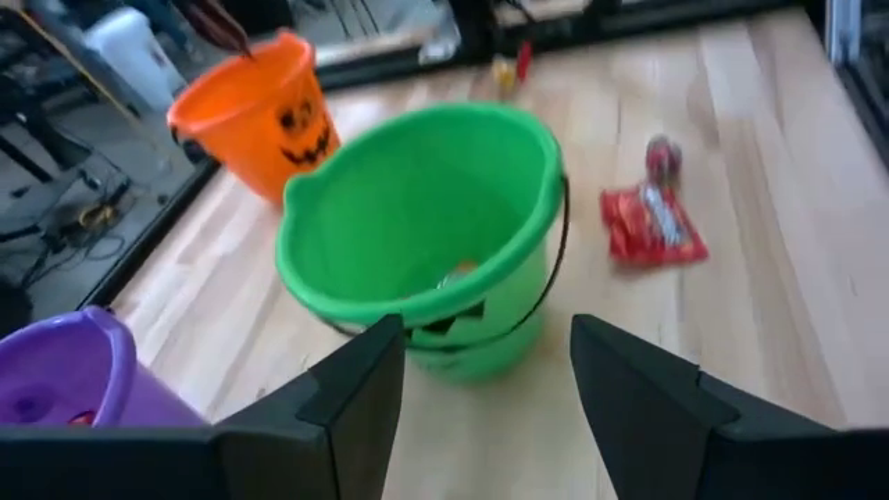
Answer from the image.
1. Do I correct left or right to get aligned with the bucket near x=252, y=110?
left
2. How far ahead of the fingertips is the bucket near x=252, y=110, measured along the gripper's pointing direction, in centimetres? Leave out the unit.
33.5
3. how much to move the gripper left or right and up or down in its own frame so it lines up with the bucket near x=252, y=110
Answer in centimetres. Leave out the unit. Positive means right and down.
(-19.2, -3.9)
